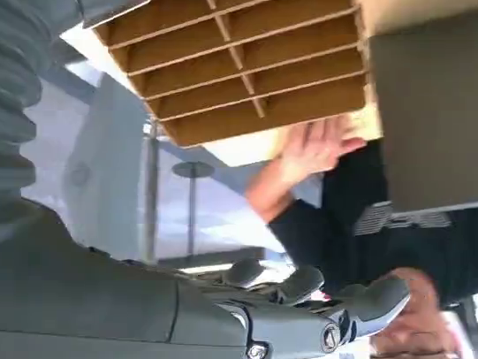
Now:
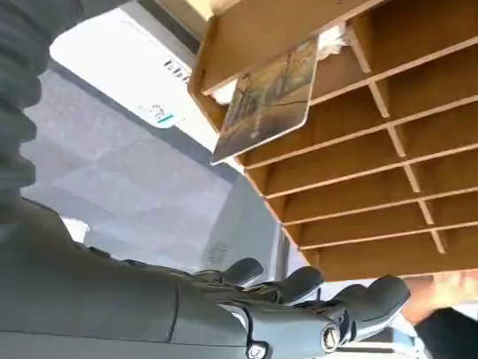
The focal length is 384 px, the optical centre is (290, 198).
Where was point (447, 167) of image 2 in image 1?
[259, 50]
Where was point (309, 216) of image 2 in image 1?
[165, 90]
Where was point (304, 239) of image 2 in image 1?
[162, 112]
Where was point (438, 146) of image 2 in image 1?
[249, 32]
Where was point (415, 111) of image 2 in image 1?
[231, 4]
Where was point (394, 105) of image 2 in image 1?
out of view
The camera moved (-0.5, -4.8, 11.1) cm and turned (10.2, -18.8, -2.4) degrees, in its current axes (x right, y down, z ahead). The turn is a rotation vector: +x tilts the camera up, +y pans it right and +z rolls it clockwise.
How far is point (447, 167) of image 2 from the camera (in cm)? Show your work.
In image 1: (259, 50)
Lens distortion: small
Corrected for the turn = (259, 50) rotated by (-10.2, 18.8, 2.4) degrees = (390, 123)
Parallax in x = 390 - 447 = -57 px
Pixels from centre = 390 - 290 = 100 px
Depth = (focal length · move right - pixels from centre · move ahead) / parallax = (384 · (-0.5) - 100 · 11.1) / (-57) = (-192 - 1110) / (-57) = -1302 / (-57) = 22.8 cm
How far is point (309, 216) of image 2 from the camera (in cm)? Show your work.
In image 1: (165, 90)
Lens distortion: small
Corrected for the turn = (165, 90) rotated by (-10.2, 18.8, 2.4) degrees = (300, 163)
Parallax in y = 163 - 216 = -53 px
Pixels from centre = 163 - 198 = -35 px
Depth = (focal length · move down - pixels from centre · move ahead) / parallax = (384 · (-4.8) - (-35) · 11.1) / (-53) = (-1843.2 - (-388.5)) / (-53) = -1454.7 / (-53) = 27.4 cm
